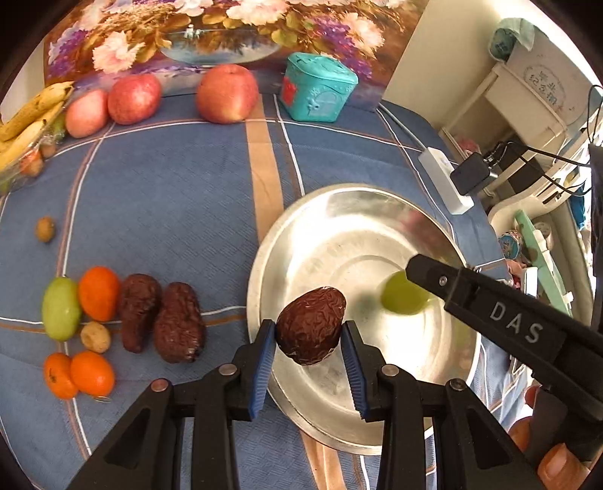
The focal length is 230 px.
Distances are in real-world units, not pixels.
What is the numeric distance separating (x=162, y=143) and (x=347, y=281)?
0.783ft

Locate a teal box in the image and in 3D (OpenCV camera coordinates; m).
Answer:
[317, 89], at (0.014, -0.209, 0.217)

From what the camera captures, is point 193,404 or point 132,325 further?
point 132,325

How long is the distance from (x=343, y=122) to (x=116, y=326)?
0.364 metres

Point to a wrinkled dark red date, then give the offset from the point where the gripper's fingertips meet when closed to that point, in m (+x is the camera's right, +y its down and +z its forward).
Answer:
(311, 326), offset (0.003, -0.005, -0.023)

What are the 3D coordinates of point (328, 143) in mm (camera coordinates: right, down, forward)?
(29, -147, 254)

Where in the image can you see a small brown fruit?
(45, 229)

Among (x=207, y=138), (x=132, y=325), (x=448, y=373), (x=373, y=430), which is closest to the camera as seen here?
(x=132, y=325)

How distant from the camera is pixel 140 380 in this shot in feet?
0.392

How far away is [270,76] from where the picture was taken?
0.252m

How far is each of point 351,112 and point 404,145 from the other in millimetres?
104

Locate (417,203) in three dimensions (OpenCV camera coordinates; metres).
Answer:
(0.144, -0.078, 0.264)

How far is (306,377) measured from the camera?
156mm

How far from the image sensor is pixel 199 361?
140mm

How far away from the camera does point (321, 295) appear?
121mm

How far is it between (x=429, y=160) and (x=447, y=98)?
27.9 cm

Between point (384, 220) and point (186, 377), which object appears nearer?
point (186, 377)

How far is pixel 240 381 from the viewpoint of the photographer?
0.240ft

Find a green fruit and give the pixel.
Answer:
[61, 308]

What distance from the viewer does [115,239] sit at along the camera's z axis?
145mm

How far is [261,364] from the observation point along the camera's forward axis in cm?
8.2

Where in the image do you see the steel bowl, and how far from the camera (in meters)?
[302, 226], 0.179 meters
